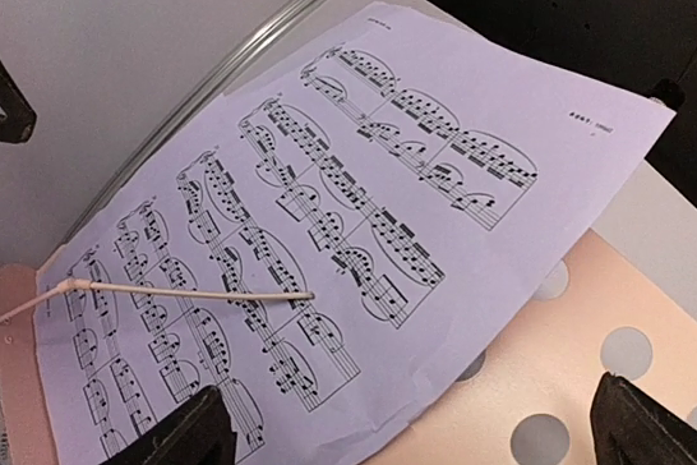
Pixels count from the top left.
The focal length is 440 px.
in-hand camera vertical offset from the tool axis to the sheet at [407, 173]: Up 16 millimeters
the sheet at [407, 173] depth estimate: 182 millimeters
